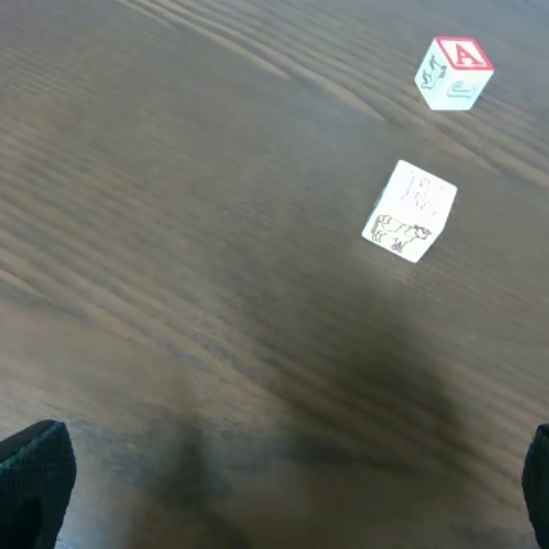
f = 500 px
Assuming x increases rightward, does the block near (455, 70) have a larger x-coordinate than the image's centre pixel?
yes
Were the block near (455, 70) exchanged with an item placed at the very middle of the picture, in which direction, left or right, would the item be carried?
right
